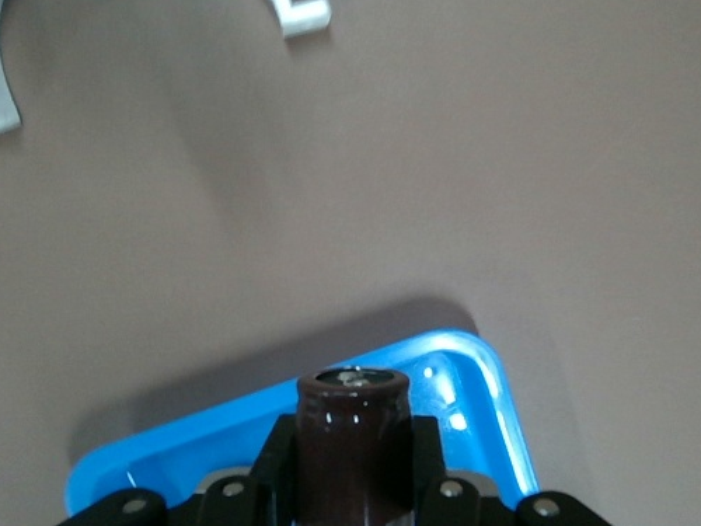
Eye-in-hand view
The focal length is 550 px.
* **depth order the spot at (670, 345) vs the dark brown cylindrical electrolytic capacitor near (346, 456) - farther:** the spot at (670, 345)
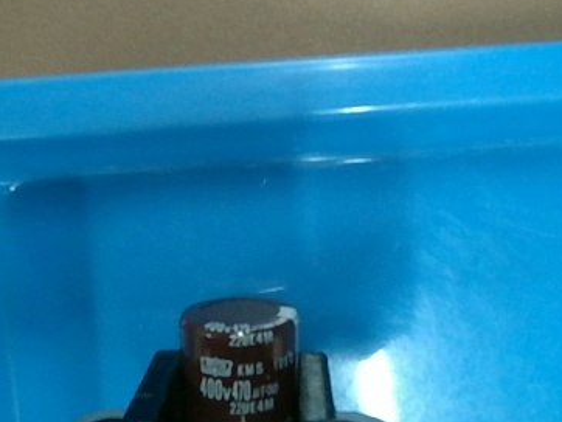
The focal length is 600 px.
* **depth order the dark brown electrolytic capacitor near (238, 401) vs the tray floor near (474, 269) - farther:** the tray floor
